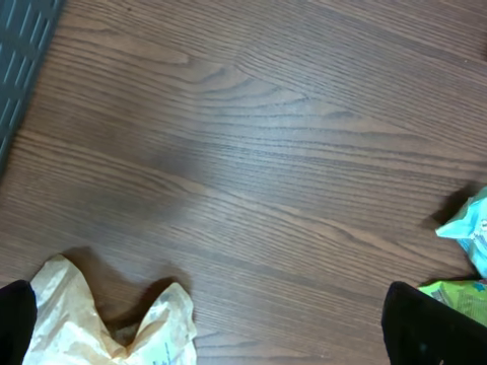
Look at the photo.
From the wrist cam's point of view, where is the beige bag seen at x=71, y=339 relative to the gripper's aim, horizontally and vertically? (Unit: m) Just the number. Count right and down as positive.
(-0.13, 0.20)

Approach-axis distance from fingertips to the beige bag, please. (Unit: m) Just the number.
0.14

